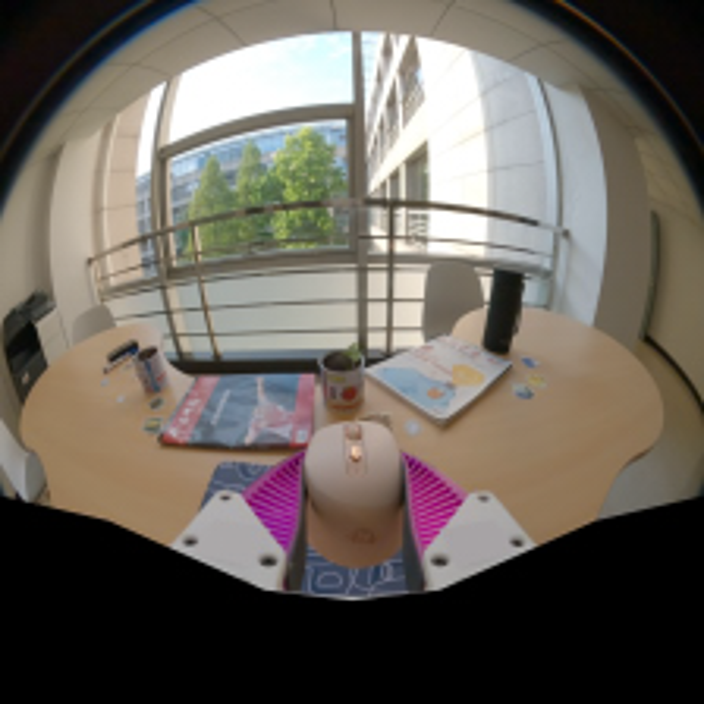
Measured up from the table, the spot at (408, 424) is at 0 mm.
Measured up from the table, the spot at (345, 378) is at 70 mm.
